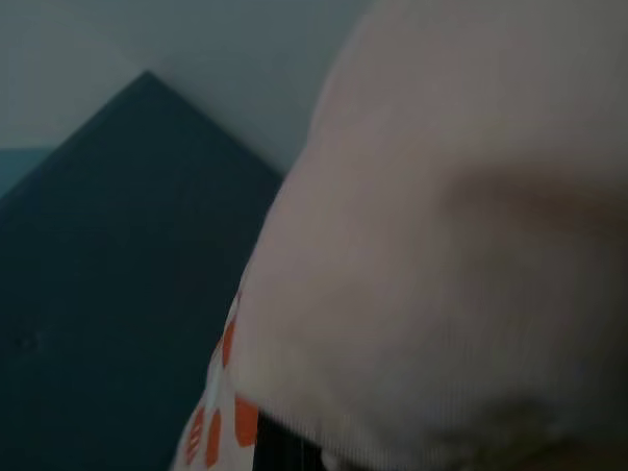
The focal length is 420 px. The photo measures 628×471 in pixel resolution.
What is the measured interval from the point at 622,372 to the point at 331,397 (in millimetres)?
43

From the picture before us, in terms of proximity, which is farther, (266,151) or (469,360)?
(266,151)

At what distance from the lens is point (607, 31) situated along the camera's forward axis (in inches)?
2.58

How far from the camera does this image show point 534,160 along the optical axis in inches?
2.62

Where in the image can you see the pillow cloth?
[465, 242]

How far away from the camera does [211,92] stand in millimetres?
898

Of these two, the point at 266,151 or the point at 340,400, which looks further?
the point at 266,151

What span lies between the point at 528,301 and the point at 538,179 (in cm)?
1.9

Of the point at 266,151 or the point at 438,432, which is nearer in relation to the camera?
the point at 438,432

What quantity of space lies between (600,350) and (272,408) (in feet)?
0.173

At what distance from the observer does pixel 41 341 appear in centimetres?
69.1

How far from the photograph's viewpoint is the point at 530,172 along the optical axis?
2.62 inches

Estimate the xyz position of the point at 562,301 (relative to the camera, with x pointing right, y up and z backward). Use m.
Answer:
(0.038, -0.010, -0.065)

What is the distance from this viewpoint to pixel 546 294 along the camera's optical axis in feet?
0.217

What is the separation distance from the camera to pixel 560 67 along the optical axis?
0.223 feet

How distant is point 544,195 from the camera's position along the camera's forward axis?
66 mm

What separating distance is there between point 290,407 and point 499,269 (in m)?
0.041

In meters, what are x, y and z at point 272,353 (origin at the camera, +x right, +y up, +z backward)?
(-0.007, -0.020, -0.073)
